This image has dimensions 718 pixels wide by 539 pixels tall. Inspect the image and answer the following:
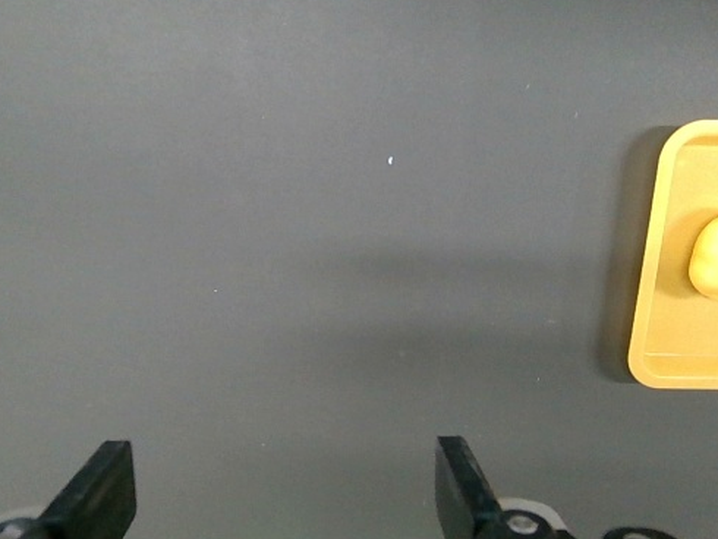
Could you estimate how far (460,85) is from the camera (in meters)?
0.53

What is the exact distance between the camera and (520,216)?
56.7 cm

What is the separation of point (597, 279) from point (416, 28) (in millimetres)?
304

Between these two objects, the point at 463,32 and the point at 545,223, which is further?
the point at 545,223

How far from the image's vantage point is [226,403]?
0.61m

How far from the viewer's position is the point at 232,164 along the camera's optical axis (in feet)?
1.78

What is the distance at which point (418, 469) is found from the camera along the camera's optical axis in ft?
2.10

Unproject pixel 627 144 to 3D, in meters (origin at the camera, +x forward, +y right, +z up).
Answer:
(0.553, 0.254, 0.119)

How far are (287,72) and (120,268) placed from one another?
25.8cm

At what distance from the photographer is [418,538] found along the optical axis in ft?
2.18

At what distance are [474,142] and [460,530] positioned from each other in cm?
46.3

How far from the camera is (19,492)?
0.63 m

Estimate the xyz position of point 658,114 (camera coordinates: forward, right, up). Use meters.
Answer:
(0.546, 0.280, 0.145)

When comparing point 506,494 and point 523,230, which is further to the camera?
point 506,494

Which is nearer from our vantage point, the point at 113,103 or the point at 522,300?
the point at 113,103

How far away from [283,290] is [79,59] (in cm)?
29.3

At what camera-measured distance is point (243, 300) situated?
1.904ft

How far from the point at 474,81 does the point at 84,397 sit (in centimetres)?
52.0

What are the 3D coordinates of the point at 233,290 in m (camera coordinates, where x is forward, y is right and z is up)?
(0.577, -0.129, -0.022)

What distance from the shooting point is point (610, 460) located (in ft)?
2.12

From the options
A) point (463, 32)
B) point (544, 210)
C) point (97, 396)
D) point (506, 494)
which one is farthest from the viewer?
point (506, 494)

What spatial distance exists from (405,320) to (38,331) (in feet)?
1.27

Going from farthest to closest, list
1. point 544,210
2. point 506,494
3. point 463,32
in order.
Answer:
point 506,494
point 544,210
point 463,32
